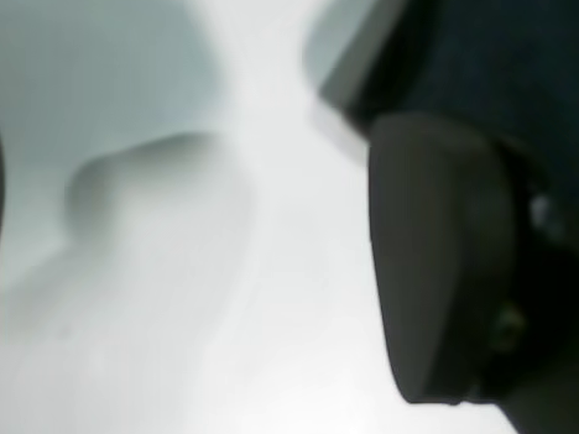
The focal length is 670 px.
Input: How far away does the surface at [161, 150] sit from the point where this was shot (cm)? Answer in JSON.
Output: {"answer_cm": 14.5}
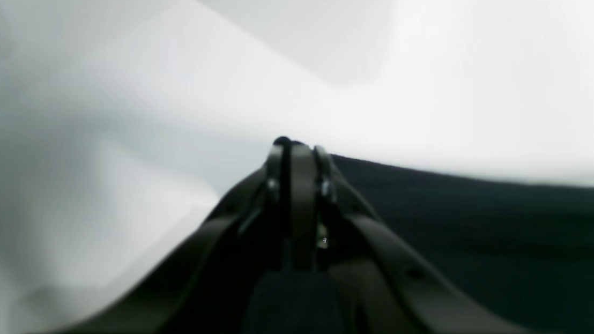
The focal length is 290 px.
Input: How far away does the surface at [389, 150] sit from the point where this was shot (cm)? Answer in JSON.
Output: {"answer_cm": 23.3}
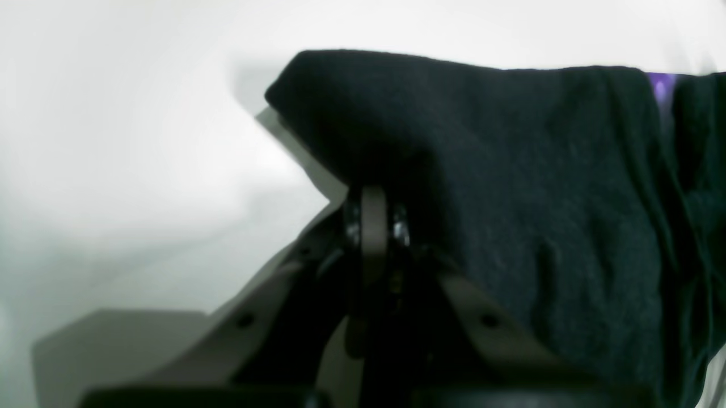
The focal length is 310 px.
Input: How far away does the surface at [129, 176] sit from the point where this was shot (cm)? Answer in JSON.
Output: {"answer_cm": 10.1}
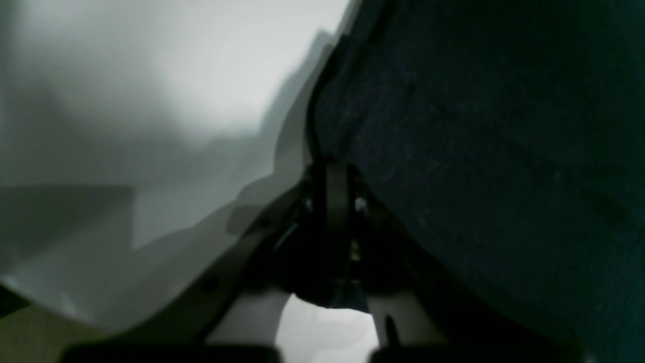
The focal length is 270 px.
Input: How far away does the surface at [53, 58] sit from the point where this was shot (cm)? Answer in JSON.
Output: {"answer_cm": 9.6}
